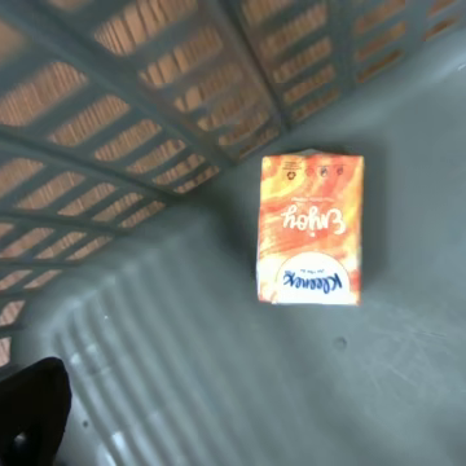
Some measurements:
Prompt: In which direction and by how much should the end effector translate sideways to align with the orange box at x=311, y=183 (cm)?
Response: right: 1.5 cm

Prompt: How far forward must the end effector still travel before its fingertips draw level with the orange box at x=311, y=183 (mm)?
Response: 128 mm

